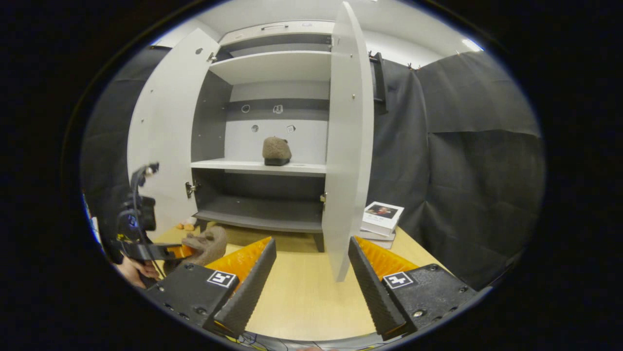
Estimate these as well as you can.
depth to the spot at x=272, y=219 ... 19.7 inches
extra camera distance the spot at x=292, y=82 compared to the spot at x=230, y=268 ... 19.3 inches
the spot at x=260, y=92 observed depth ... 23.0 inches
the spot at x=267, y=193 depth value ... 28.0 inches
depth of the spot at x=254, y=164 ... 17.1 inches
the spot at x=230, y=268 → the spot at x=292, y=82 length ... 29.5 inches
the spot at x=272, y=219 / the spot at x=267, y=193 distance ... 9.4 inches
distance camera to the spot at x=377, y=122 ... 34.1 inches
